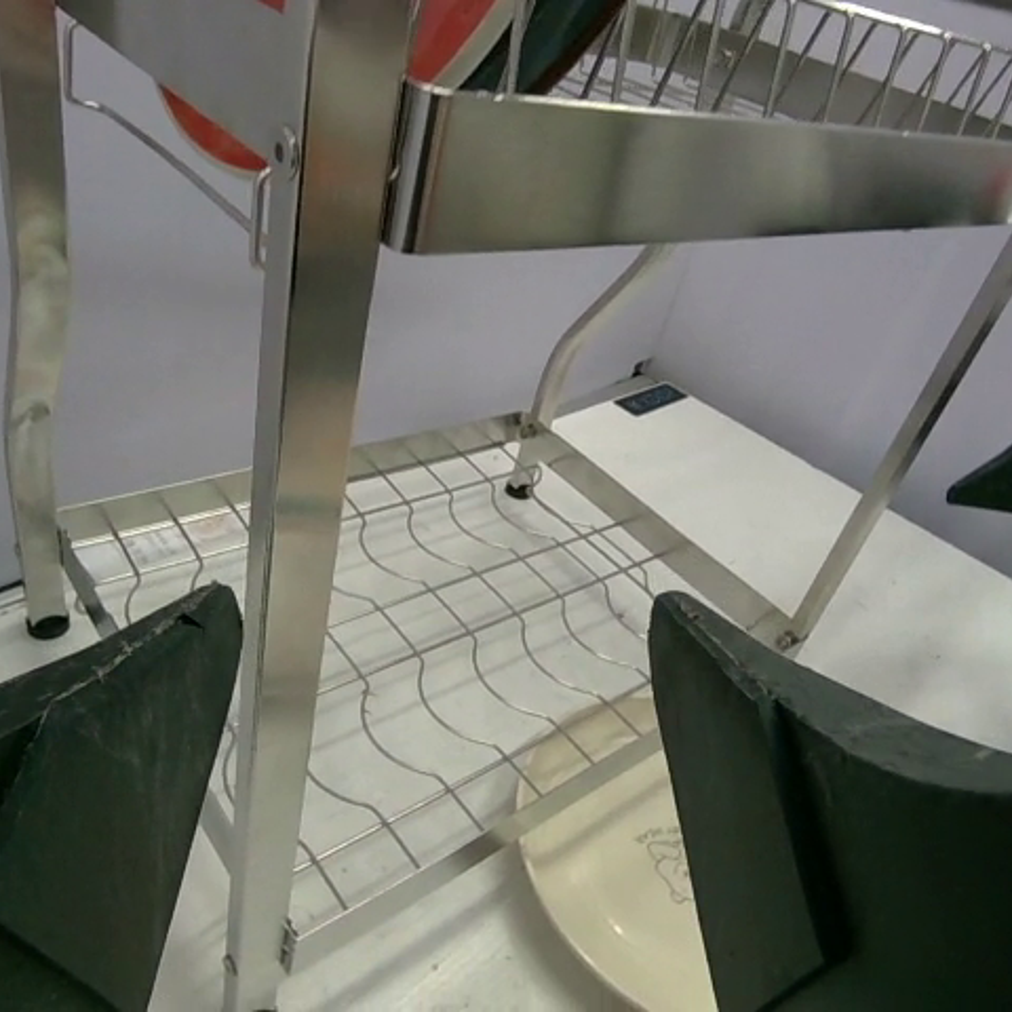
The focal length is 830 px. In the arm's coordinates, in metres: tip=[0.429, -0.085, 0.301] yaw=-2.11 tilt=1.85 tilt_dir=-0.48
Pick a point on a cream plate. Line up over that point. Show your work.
Cream plate: pixel (644, 897)
Going straight down, the gripper lands: below the image
Gap right in the image ≈ 0.155 m
Gap up in the image ≈ 0.129 m
Image right, in the arm's axes = (cos(yaw), sin(yaw)) = (cos(-2.11), sin(-2.11)) = (-0.513, -0.858)
Image up, in the arm's axes = (-sin(yaw), cos(yaw)) = (0.858, -0.513)
Move = gap right * image right + gap up * image up = 0.155 * (-0.513, -0.858) + 0.129 * (0.858, -0.513) = (0.031, -0.199) m
Goal = tip + move = (0.429, -0.085) + (0.031, -0.199) = (0.460, -0.284) m
Length of the move = sqrt(0.031^2 + (-0.199)^2) = 0.201 m
Lined up before the move (within 0.02 m)? 0.201 >= 0.02, so no
